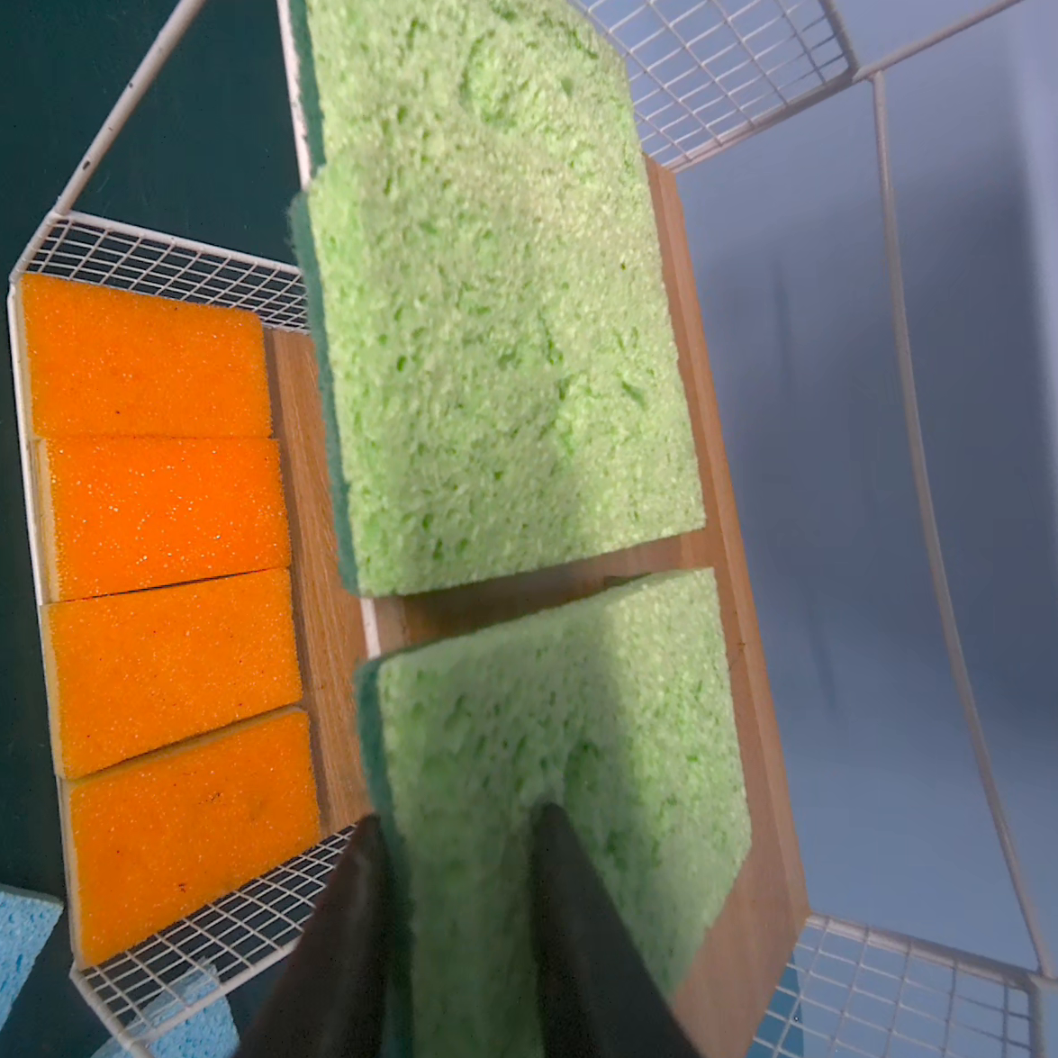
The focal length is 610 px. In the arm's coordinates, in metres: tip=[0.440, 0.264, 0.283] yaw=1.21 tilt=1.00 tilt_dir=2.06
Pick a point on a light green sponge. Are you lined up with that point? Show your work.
Light green sponge: pixel (564, 748)
Going straight down, the gripper lands at: (442, 844)
Gap right in the picture ≈ 0.022 m
Gap up in the picture ≈ 0.012 m
Picture right, in the arm's axes = (cos(yaw), sin(yaw)) = (cos(1.21), sin(1.21)) = (0.353, 0.936)
Picture up, in the arm's axes = (-sin(yaw), cos(yaw)) = (-0.936, 0.353)
Move = gap right × picture right + gap up × picture up = 0.022 × (0.353, 0.936) + 0.012 × (-0.936, 0.353) = (-0.003, 0.025) m
Goal = tip + move = (0.440, 0.264) + (-0.003, 0.025) = (0.437, 0.289) m
Distance to move = √((-0.003)² + 0.025²) = 0.025 m
Lined up (within 0.02 m)? 0.025 ≥ 0.02, so no
